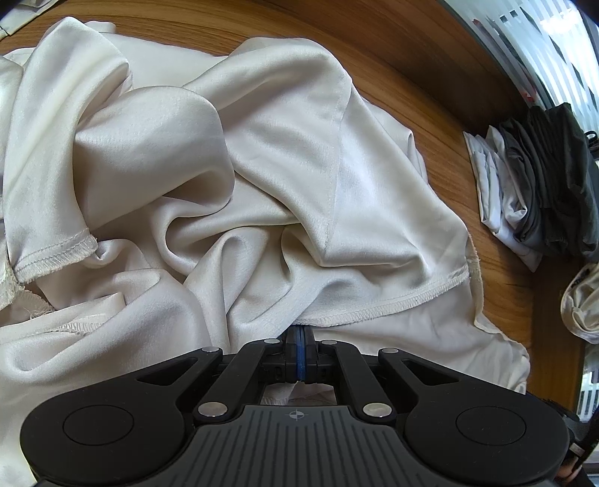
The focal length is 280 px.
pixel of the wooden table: <442, 124>
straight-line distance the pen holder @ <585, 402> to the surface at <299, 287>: not visible
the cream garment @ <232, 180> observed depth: 13.3 cm
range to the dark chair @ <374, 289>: dark chair not visible
